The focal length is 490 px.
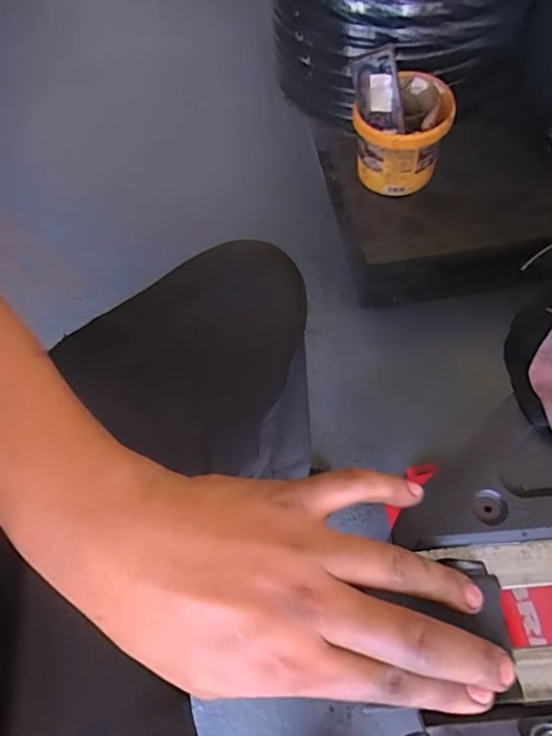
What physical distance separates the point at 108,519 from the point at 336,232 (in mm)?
1019

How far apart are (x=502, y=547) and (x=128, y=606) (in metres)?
0.179

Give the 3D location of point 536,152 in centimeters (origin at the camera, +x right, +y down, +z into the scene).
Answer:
(52.1, -43.2, 98.5)

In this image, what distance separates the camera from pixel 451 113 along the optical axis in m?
0.882

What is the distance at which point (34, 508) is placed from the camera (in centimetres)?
19.1

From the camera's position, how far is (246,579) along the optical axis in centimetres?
19.2

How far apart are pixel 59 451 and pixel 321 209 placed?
3.500 feet

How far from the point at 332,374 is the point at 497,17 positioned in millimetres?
738

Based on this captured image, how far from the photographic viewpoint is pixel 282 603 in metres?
0.191

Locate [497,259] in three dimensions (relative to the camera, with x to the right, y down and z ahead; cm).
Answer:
(43.7, -21.4, 96.8)

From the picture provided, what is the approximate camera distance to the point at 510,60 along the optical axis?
108.9 cm

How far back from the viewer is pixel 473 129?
108.7 cm

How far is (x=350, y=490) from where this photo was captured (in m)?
0.223

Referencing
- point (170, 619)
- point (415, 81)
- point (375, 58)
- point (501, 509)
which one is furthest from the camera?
point (415, 81)

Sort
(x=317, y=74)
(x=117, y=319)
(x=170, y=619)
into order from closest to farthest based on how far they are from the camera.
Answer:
(x=170, y=619) < (x=117, y=319) < (x=317, y=74)

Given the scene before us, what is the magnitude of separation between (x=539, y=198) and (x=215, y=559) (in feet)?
3.236

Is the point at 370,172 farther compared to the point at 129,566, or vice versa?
the point at 370,172

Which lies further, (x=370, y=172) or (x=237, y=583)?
(x=370, y=172)

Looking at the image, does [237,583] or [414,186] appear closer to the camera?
[237,583]

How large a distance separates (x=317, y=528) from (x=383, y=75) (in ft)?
2.909

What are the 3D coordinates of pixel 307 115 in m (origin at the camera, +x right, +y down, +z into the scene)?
(0.073, -0.577, 1.125)

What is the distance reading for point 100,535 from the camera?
0.188 metres

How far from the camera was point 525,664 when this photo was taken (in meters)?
0.222
